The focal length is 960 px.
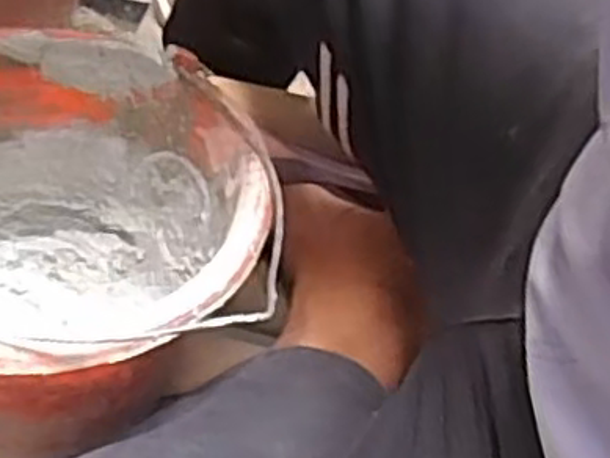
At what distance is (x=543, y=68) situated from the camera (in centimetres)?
46.9

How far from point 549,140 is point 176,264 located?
0.751ft

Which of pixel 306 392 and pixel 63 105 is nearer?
pixel 306 392

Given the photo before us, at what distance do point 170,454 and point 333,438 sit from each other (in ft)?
0.30

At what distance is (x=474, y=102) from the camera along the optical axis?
474mm

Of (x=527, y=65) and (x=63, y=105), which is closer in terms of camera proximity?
(x=527, y=65)

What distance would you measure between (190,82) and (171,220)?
87mm

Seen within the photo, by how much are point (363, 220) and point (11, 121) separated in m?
0.22

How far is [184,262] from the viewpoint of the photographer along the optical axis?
564mm

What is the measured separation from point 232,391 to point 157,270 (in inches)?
4.43

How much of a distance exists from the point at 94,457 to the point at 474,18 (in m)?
0.28

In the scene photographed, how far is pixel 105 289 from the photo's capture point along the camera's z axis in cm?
57.8

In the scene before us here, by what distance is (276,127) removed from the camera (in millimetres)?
673

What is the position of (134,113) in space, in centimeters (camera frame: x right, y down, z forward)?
(-10.1, -6.8, 56.1)

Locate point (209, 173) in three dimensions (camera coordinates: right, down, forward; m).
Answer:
(-0.054, -0.031, 0.541)

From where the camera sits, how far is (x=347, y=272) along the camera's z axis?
0.58 meters

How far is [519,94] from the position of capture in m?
0.47

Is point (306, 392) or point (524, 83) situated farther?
point (306, 392)

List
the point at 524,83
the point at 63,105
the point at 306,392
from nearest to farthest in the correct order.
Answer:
the point at 524,83 → the point at 306,392 → the point at 63,105

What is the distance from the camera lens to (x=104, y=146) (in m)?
0.58

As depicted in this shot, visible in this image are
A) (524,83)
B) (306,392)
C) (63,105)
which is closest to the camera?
(524,83)

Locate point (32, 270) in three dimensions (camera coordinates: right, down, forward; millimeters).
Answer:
(-166, 26, 573)

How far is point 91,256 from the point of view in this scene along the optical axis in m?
0.58
